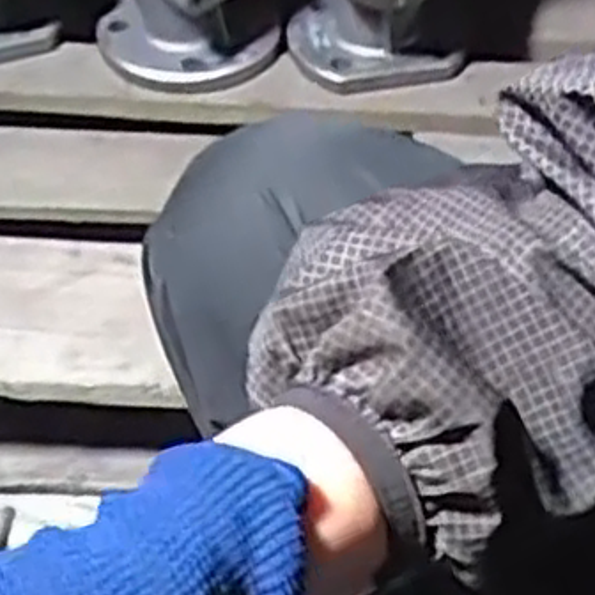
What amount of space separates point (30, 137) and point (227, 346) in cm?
57.5

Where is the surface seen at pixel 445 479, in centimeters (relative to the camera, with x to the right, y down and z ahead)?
(3.7, 4.5, 27.9)

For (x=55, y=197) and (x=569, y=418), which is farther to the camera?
(x=55, y=197)

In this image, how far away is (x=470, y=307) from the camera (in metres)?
0.297

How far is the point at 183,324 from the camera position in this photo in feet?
1.391

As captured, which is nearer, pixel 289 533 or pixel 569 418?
pixel 289 533

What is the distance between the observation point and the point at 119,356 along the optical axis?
0.779m

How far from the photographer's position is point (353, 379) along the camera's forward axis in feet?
0.933

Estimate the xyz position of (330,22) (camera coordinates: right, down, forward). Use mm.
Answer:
(29, -238, 970)

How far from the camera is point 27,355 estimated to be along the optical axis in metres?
0.784

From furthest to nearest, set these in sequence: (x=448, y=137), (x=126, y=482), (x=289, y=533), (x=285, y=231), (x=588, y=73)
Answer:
(x=448, y=137), (x=126, y=482), (x=285, y=231), (x=588, y=73), (x=289, y=533)

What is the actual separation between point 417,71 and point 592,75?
25.19 inches

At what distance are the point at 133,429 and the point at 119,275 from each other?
0.402 feet

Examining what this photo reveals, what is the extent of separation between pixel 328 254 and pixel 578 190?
7.3cm

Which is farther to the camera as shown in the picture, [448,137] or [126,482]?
[448,137]

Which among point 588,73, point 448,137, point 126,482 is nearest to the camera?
point 588,73

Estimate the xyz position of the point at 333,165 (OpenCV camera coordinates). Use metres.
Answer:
(0.014, -0.048, 0.410)

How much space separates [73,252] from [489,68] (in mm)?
388

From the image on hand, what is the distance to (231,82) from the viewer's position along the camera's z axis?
96.9 cm

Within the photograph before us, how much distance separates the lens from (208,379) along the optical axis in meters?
0.431

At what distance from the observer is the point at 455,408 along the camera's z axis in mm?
271

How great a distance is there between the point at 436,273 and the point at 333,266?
0.105 feet

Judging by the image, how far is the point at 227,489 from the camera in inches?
10.26
